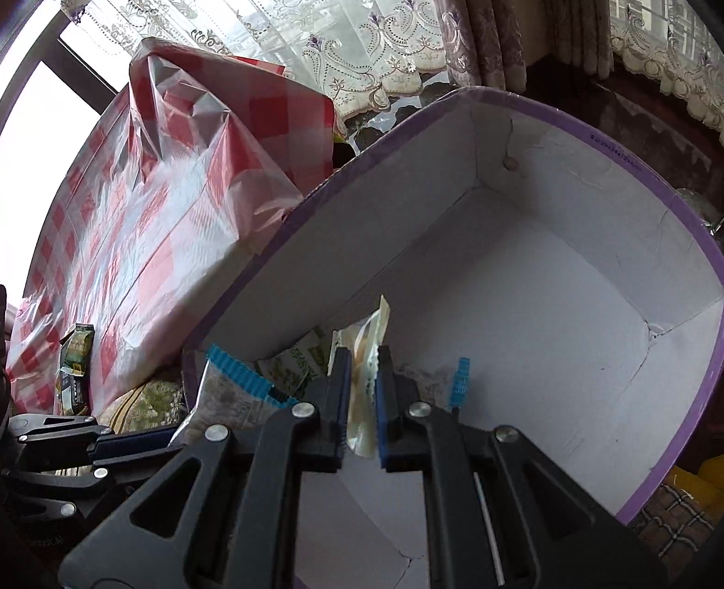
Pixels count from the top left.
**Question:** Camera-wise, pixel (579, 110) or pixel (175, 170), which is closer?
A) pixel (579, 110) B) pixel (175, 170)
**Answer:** B)

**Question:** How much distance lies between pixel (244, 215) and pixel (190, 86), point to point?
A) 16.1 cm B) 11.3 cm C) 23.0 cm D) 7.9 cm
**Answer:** A)

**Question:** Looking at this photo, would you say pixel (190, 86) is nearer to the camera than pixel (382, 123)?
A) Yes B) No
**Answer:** A)

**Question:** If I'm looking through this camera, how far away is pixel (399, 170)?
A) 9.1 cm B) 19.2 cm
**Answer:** B)

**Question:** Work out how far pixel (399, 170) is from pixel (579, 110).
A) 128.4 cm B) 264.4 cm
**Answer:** A)

